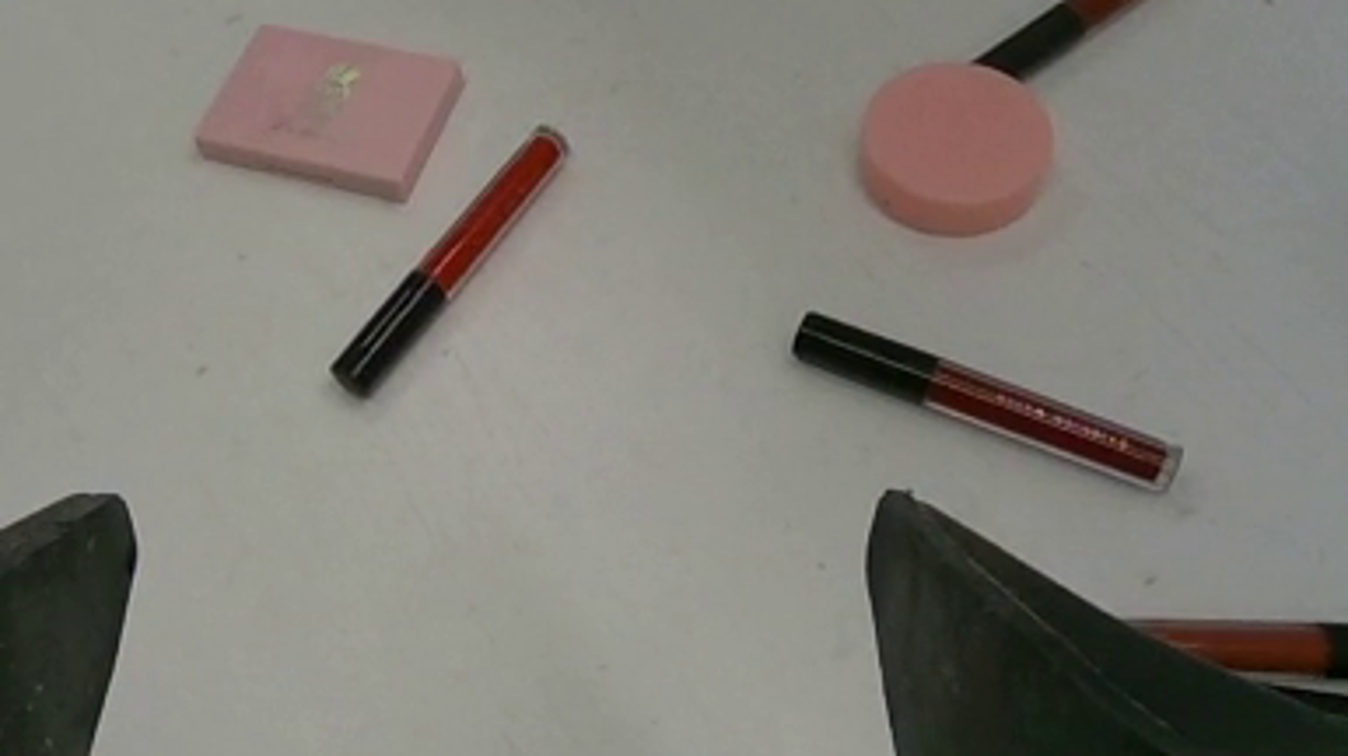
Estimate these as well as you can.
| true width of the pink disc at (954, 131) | 2.1 in |
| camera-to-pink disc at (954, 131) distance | 15.9 in |
